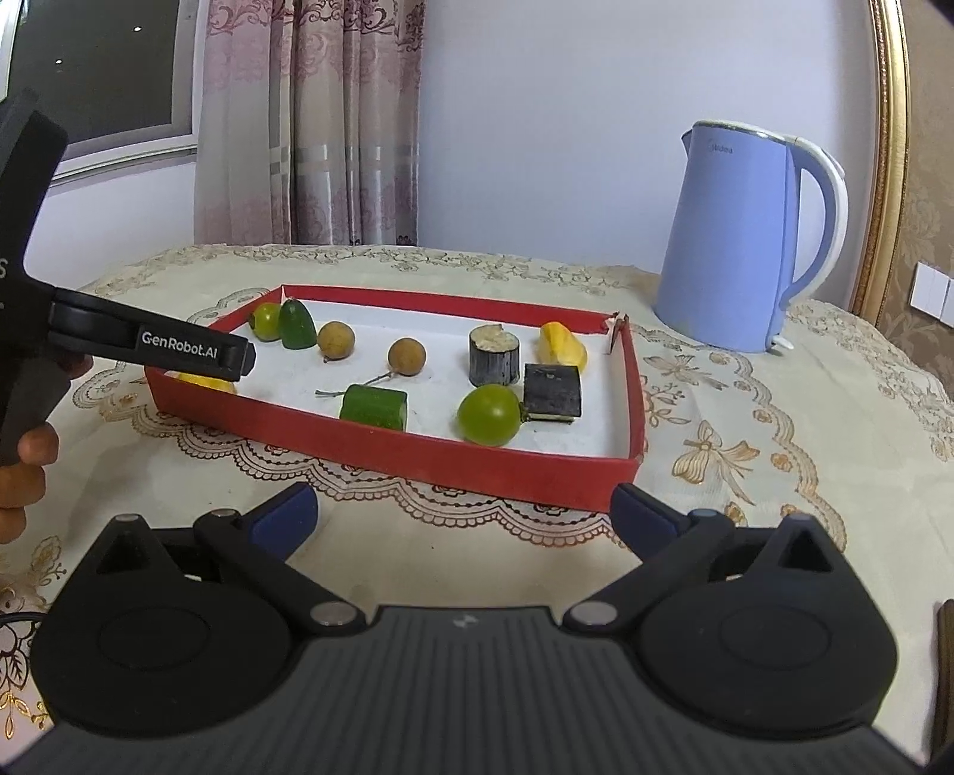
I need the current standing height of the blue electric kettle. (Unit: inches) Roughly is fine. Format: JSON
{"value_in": 9}
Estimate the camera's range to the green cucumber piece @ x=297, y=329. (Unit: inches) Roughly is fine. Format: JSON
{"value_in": 14}
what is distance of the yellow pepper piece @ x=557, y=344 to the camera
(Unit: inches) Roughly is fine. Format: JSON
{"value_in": 13}
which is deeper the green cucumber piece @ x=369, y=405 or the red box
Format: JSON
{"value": "green cucumber piece"}
